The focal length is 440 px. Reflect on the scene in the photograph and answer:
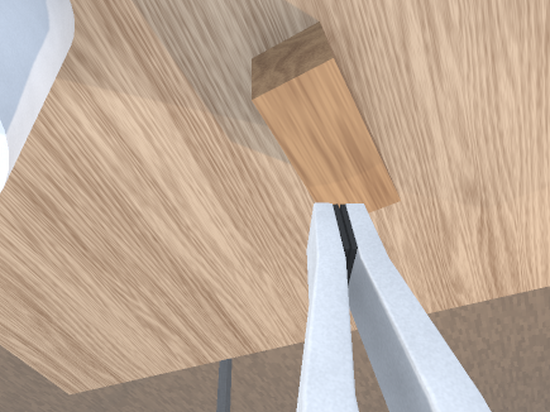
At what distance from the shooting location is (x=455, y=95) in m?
0.245

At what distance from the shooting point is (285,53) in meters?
0.207

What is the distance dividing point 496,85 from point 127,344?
35.3cm

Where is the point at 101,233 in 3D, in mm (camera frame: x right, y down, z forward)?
(-124, 19, 303)

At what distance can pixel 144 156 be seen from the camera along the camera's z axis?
261 mm

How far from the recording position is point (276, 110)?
19.4 centimetres

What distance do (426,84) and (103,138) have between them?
0.612ft

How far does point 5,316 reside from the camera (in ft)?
1.192

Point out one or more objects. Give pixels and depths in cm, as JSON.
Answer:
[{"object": "block", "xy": [320, 121], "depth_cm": 19.9}]

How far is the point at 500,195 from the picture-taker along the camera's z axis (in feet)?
0.967

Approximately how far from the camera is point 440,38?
0.224 meters

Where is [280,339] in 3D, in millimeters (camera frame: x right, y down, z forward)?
(3, 118, 396)

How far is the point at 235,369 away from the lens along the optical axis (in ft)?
6.489
